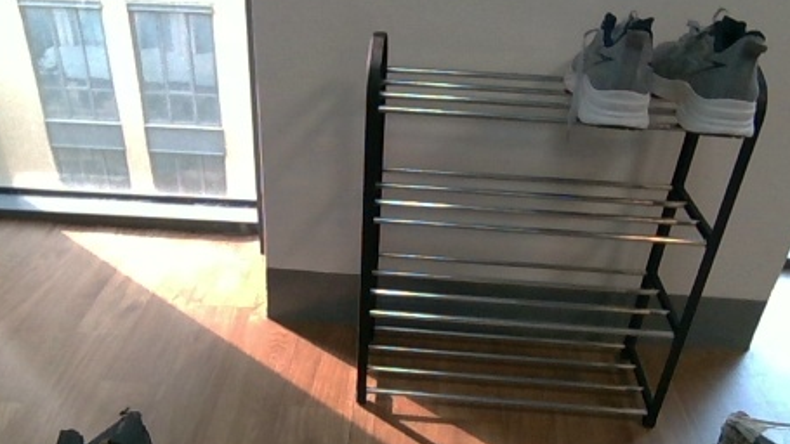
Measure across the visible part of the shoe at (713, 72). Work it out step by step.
True size ≈ 11.5 cm
Endpoints: (653, 63), (758, 79)
Size in the image = √((758 − 653)² + (79 − 63)²) = 106 px
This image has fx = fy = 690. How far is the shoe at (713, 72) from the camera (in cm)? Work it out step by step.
Depth = focal length × true size ÷ size in the image = 690 × 11.5 ÷ 106 = 74.9 cm
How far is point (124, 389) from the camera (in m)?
1.158
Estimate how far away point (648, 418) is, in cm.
107.3
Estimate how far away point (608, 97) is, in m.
0.796
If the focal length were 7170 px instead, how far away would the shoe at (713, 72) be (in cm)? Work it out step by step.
Depth = focal length × true size ÷ size in the image = 7170 × 11.5 ÷ 106 = 777.9 cm
